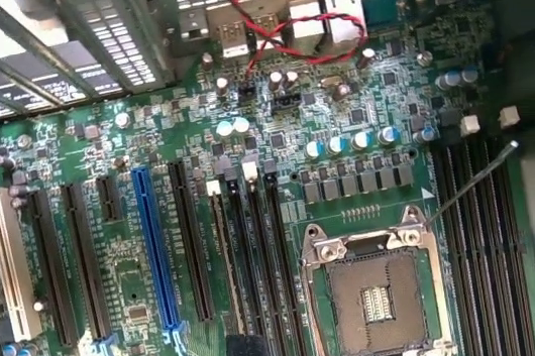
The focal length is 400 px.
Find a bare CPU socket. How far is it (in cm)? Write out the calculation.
Location: (376, 302)
Endpoints: (369, 256), (386, 355)
Size in pixels = √((386 − 369)² + (355 − 256)²) = 100 px
Physical size ≈ 5.6 cm
Depth = focal length × physical size ÷ size in pixels = 400 × 5.6 ÷ 100 = 22.4 cm
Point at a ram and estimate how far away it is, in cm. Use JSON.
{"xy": [226, 265], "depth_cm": 22.3}
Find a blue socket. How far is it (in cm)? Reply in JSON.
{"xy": [155, 250], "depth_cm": 21.8}
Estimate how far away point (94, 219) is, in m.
0.226
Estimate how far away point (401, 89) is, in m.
0.216
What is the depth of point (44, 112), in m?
0.223
